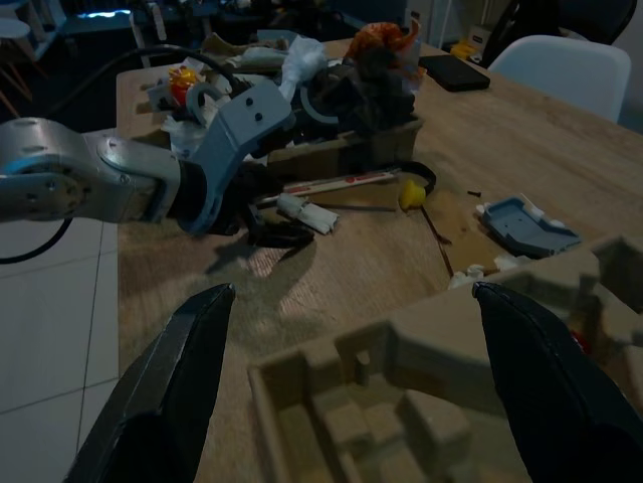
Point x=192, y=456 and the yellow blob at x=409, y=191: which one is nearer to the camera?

point x=192, y=456

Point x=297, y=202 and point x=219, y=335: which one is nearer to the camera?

point x=219, y=335

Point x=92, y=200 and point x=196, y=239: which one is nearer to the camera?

point x=92, y=200

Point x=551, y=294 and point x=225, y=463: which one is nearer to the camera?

point x=225, y=463

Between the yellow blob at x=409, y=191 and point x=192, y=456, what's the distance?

0.377 meters

